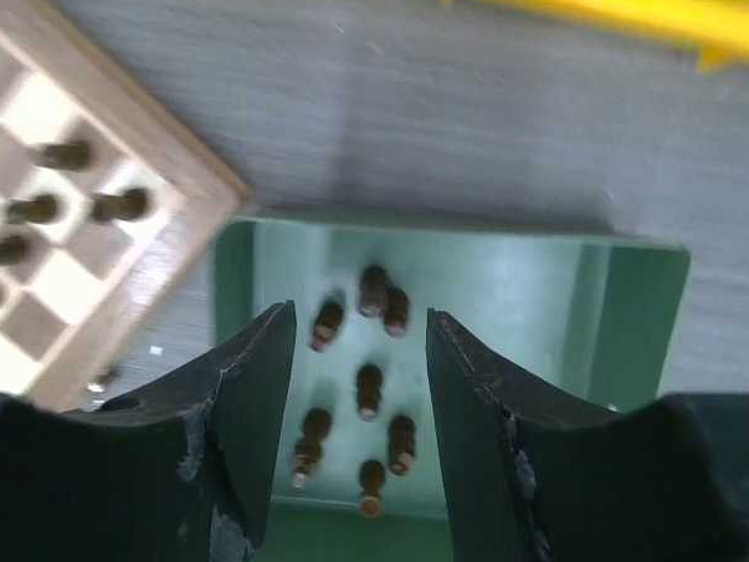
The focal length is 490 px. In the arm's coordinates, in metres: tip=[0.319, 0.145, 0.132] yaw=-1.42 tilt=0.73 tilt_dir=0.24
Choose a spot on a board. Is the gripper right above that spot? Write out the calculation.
Board: pixel (90, 279)
Spot straight below the gripper: (378, 266)
Gap right in the image: about -0.147 m
Gap up in the image: about -0.007 m
Image right, in the arm's axes = (cos(yaw), sin(yaw)) = (cos(-1.42), sin(-1.42)) = (0.150, -0.989)
Image up, in the arm's axes = (-sin(yaw), cos(yaw)) = (0.989, 0.150)
Move = gap right * image right + gap up * image up = -0.147 * (0.150, -0.989) + (-0.007) * (0.989, 0.150) = (-0.029, 0.144) m
Target = tip + move = (0.319, 0.145) + (-0.029, 0.144) = (0.290, 0.289) m
Distance to move = sqrt((-0.029)^2 + 0.144^2) = 0.147 m
Lined up (within 0.02 m)? 0.147 >= 0.02, so no
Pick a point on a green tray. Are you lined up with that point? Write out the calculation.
Green tray: pixel (579, 307)
Spot straight below the gripper: (378, 266)
Gap right in the image: about 0.108 m
Gap up in the image: about -0.021 m
Image right, in the arm's axes = (cos(yaw), sin(yaw)) = (cos(-1.42), sin(-1.42)) = (0.150, -0.989)
Image up, in the arm's axes = (-sin(yaw), cos(yaw)) = (0.989, 0.150)
Move = gap right * image right + gap up * image up = 0.108 * (0.150, -0.989) + (-0.021) * (0.989, 0.150) = (-0.005, -0.110) m
Target = tip + move = (0.319, 0.145) + (-0.005, -0.110) = (0.314, 0.035) m
Distance to move = sqrt((-0.005)^2 + (-0.110)^2) = 0.110 m
Lined up (within 0.02 m)? 0.110 >= 0.02, so no
